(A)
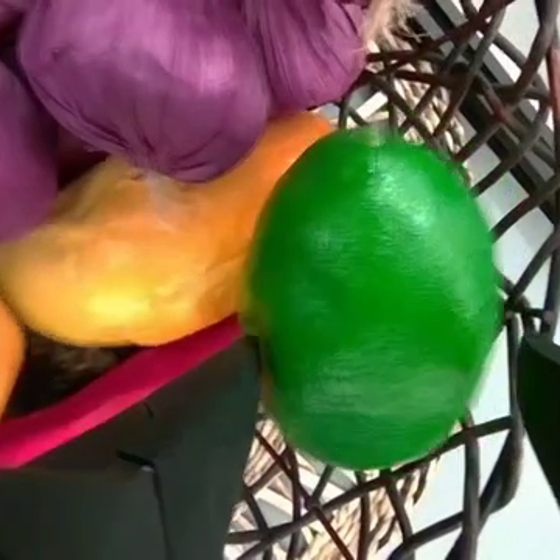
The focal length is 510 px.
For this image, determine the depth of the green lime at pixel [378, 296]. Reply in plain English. In this image, the depth of the green lime at pixel [378, 296] is roughly 4.1 inches.
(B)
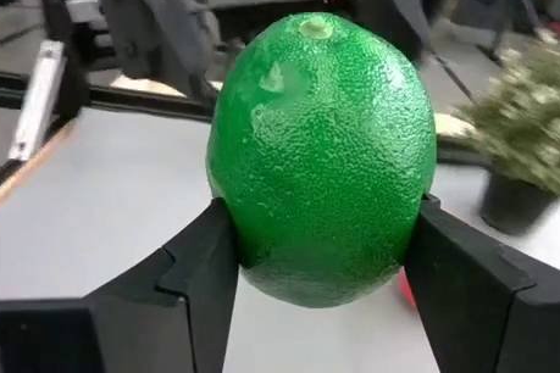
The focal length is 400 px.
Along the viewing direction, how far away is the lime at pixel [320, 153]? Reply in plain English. The lime at pixel [320, 153] has a depth from the camera of 3.2 inches.
